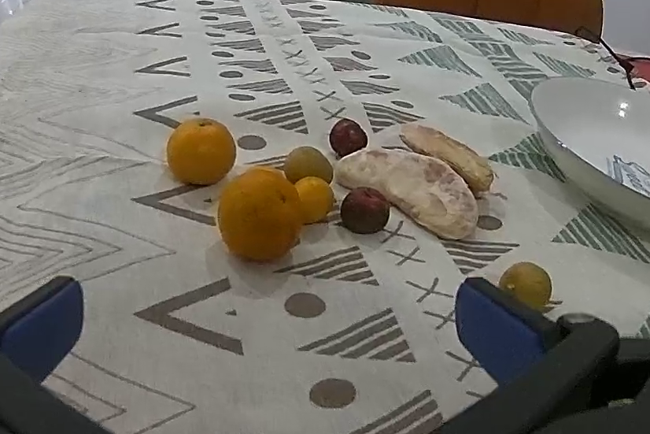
**Question:** Going sideways from the right border of the picture to the small orange at (x=200, y=145), would the path cross the dark red fruit at (x=349, y=138)'s horizontal position?
**Answer:** Yes

**Question:** To crop this photo so the small orange at (x=200, y=145) stays in but the dark red fruit at (x=349, y=138) is cut off, which side should I trim from, left or right?
**Answer:** Right

**Question:** Treating the image as a 2D array with row 0 at the bottom, is the yellow-green fruit at (x=523, y=280) in a lower-numbered row than the small orange at (x=200, y=145)?
**Answer:** Yes

**Question:** If an outpainting tool extended the scene outward past the yellow-green fruit at (x=523, y=280), away from the large orange at (x=257, y=213), which border would grow, left or right?
**Answer:** Right

**Question:** One person says the yellow-green fruit at (x=523, y=280) is left of the large orange at (x=257, y=213) in the camera view; another says right. Which word did the mistaken person use: left or right?
**Answer:** Left

